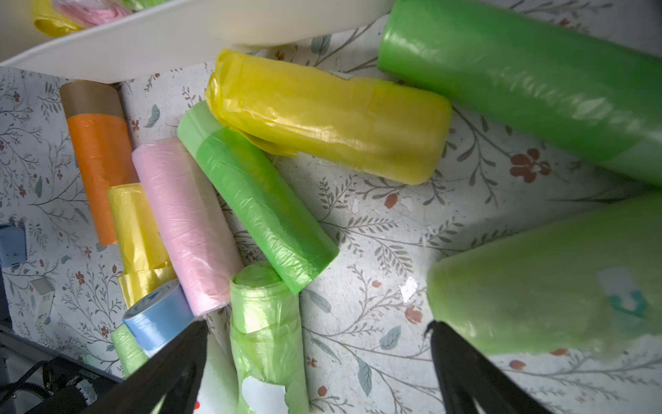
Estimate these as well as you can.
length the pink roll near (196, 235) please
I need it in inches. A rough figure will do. ~5 in
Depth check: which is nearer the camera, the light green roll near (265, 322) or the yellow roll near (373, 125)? The yellow roll
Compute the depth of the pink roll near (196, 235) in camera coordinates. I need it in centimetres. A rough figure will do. ~18 cm
